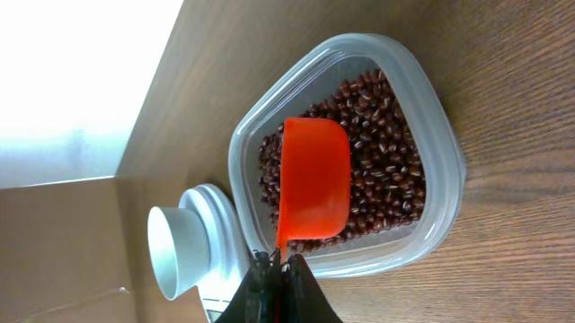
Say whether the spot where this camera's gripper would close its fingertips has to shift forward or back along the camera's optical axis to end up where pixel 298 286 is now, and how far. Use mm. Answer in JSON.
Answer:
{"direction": "back", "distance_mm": 26}

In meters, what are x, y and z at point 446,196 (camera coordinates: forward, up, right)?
(0.110, -0.013, 0.062)

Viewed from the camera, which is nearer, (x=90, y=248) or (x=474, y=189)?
(x=474, y=189)

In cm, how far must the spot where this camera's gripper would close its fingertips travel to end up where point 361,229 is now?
9.5

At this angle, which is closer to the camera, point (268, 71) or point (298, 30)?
point (298, 30)

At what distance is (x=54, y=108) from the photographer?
645mm

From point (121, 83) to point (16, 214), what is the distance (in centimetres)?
68.3

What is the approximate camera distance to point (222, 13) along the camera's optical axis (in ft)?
1.26

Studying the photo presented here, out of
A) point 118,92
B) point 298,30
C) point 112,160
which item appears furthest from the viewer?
point 112,160

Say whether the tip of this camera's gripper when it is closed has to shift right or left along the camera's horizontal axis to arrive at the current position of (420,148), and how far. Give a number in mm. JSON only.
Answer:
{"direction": "right", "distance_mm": 54}

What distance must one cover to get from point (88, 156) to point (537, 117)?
3.508 ft

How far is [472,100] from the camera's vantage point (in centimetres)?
16.6

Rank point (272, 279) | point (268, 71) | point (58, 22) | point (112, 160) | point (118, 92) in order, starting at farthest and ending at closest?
point (112, 160), point (118, 92), point (58, 22), point (268, 71), point (272, 279)

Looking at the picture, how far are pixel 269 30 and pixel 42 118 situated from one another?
66.0 cm

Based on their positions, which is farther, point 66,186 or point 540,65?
point 66,186

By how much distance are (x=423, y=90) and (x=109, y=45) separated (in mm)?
578

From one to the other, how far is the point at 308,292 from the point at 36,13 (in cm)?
57.7

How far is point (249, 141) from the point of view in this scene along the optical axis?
22.8 cm

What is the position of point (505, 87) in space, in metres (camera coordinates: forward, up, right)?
(0.153, 0.039, 0.117)

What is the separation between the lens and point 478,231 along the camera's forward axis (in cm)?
16.8

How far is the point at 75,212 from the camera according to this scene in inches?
40.03

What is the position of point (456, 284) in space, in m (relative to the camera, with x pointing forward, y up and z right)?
(0.179, -0.077, 0.107)

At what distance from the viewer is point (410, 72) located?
0.12 meters

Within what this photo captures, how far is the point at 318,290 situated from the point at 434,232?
71mm

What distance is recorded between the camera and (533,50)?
144 mm

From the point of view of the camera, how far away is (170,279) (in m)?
0.40

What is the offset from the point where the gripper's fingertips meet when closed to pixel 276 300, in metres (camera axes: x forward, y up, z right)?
(-0.021, -0.001, -0.002)
